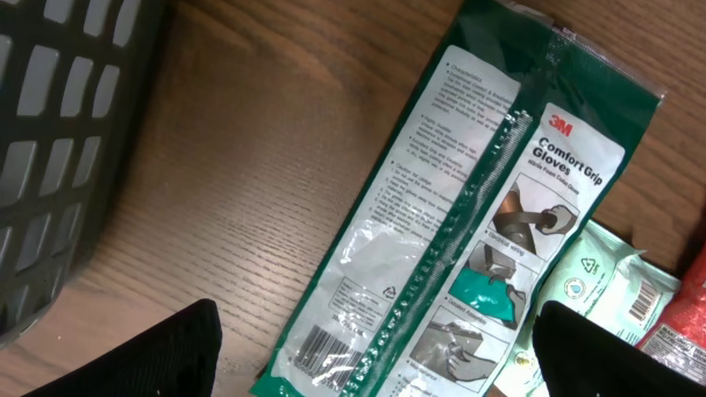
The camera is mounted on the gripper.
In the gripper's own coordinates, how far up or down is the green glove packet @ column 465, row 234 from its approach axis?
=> The gripper should go 55 mm down.
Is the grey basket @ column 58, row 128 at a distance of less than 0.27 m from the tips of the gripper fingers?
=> yep
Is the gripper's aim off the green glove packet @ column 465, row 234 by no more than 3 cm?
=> nope
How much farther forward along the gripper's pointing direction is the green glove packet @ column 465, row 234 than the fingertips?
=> Around 124 mm forward.
